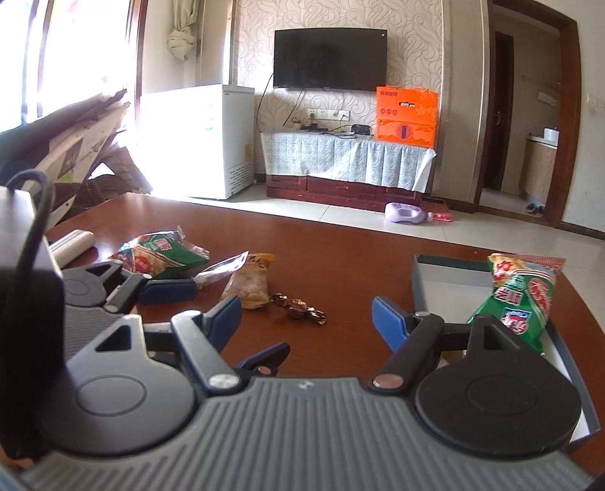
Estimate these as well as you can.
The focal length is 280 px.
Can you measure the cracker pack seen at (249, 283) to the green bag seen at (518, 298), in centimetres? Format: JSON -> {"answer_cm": 35.0}
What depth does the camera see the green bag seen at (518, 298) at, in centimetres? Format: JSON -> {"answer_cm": 26.5}
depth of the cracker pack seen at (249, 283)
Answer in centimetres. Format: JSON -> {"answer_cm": 36.5}
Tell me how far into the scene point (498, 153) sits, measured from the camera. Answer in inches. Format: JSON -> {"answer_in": 124.5}
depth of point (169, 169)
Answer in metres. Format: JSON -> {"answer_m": 2.333}
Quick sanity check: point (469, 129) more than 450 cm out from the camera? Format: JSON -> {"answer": false}
